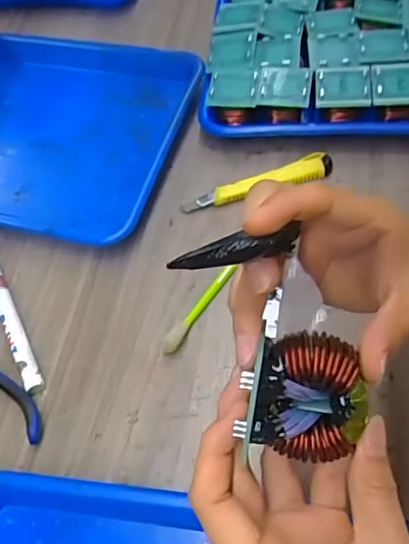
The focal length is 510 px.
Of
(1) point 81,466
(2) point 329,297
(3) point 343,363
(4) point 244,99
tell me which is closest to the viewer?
(3) point 343,363

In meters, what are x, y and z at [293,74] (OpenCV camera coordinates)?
(0.081, -0.182, 0.478)

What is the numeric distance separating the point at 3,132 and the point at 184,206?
0.24 metres

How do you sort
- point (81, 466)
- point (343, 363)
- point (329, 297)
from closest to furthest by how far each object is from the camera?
point (343, 363), point (329, 297), point (81, 466)

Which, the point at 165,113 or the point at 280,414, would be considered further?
the point at 165,113

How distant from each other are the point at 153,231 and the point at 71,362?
5.38 inches

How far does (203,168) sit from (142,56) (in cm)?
16.5

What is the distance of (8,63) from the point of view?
60.9cm

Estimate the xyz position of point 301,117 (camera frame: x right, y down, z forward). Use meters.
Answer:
(0.088, -0.141, 0.473)

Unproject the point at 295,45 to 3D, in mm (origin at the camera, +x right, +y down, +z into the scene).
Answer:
(88, -220, 504)

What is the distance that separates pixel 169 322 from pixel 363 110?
254mm

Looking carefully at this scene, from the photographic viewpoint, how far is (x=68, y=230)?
17.43 inches

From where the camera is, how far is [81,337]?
0.42 metres

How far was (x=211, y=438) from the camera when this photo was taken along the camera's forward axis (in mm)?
196

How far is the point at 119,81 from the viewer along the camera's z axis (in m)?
0.57

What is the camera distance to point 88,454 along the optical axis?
1.211 feet

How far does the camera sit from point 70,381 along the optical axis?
402 mm

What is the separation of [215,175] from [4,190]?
0.702ft

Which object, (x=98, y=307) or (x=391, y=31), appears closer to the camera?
(x=98, y=307)

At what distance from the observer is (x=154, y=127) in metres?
0.53

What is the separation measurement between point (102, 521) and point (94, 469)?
0.04 m

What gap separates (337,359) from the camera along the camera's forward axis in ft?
0.63
